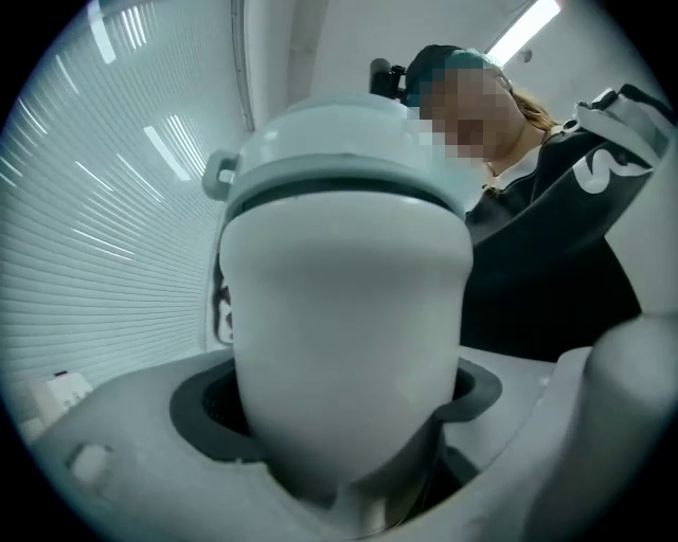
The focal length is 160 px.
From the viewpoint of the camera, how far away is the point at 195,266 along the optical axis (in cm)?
63.7

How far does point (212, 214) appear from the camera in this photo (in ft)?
2.410

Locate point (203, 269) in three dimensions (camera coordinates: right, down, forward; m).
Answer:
(-0.736, 0.002, 0.709)

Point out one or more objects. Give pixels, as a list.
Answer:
- bottle (343, 318)

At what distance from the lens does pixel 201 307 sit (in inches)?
27.16

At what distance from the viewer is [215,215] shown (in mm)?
766

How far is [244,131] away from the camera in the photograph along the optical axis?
0.836m

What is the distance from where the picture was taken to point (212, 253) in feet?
2.554

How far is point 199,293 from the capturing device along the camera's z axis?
0.675 metres

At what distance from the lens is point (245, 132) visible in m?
0.857
